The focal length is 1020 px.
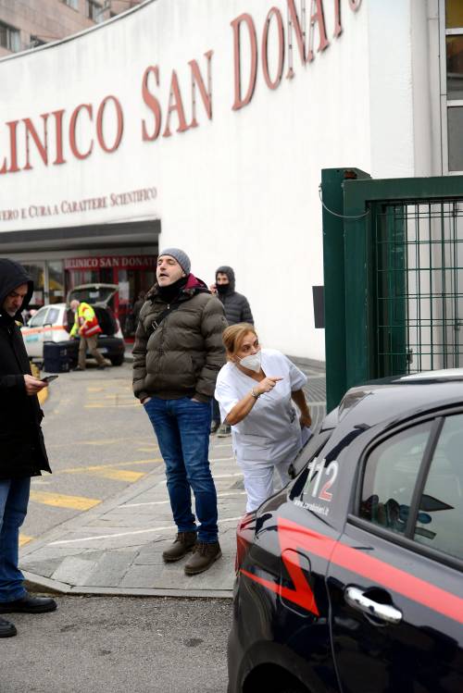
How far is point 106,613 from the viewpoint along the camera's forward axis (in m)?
5.55

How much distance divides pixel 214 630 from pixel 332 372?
160cm

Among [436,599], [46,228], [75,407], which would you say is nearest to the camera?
[436,599]

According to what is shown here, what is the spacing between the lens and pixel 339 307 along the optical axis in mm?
5770

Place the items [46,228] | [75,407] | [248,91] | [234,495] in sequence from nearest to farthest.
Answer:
[234,495] → [75,407] → [248,91] → [46,228]

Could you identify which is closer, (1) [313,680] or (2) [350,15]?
(1) [313,680]

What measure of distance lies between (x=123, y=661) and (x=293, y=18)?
628 inches

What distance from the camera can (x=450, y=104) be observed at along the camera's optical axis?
9578 millimetres

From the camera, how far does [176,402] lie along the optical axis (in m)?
5.91

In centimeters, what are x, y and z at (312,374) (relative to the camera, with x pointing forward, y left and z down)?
(1702, -136, 46)

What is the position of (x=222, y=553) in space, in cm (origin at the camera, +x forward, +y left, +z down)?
(632, 5, 129)

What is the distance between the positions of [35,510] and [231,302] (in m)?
3.61

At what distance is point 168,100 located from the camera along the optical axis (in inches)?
1032

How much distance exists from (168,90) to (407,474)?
2458 cm

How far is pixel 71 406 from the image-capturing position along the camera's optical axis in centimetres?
1577

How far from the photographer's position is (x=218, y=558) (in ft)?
20.1

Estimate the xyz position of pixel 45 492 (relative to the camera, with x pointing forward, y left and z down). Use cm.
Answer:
(912, 166, 131)

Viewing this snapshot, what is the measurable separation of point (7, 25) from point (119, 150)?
27.0 m

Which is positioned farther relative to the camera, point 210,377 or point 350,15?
point 350,15

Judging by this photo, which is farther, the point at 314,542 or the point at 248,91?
the point at 248,91

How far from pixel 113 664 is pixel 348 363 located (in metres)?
2.01

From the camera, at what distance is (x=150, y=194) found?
1077 inches

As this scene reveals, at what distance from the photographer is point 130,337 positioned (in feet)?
96.9
